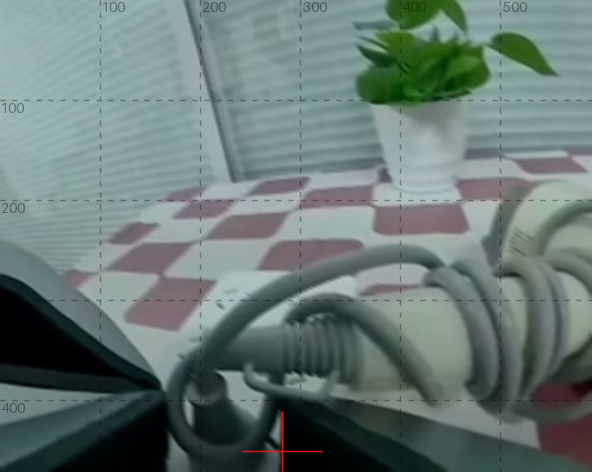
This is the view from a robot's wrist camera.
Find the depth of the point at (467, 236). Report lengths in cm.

Looking through the camera, the point at (467, 236) is about 25.9 centimetres away.

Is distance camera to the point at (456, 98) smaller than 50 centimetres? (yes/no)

Yes

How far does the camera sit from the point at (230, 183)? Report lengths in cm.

From the viewpoint of this photo, the point at (230, 183) is 51.5 centimetres away.

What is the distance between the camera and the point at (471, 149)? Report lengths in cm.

In this image, the depth of the point at (471, 149) is roughly 46.6 centimetres.

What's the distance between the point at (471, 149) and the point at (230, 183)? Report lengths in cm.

The real-world distance between the point at (471, 149) and the point at (230, 183) is approximately 37.9 centimetres.

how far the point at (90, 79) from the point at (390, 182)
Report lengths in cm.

The estimated distance from the point at (390, 182) to the point at (90, 79) is 60.9 centimetres.

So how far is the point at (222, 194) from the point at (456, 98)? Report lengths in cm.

The distance separating the point at (222, 194) and the point at (456, 98) is roughly 32.9 centimetres.

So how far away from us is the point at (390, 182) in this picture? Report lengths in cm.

Relative to the camera, the point at (390, 182) sits at a depth of 39.7 centimetres.

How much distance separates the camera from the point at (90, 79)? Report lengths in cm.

The camera's distance to the point at (90, 79) comes out to 53.7 centimetres.

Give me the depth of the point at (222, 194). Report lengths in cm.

The point at (222, 194) lies at roughly 47.0 centimetres from the camera.

